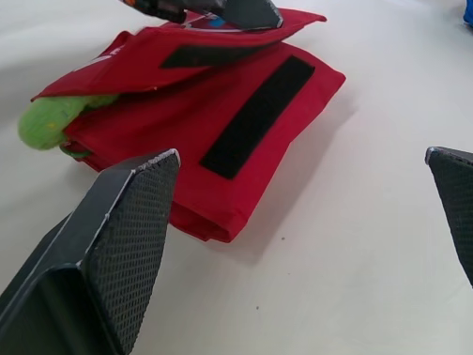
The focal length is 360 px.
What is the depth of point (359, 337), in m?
0.20
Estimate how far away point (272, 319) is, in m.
0.20
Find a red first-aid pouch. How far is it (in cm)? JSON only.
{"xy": [228, 102], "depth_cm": 24.7}
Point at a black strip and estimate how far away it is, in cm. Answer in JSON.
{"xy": [232, 149], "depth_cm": 22.4}
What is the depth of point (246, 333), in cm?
19.2
